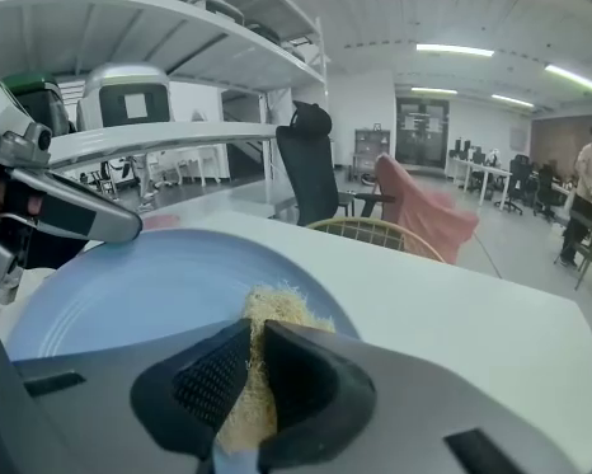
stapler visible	No.
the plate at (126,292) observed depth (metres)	0.12
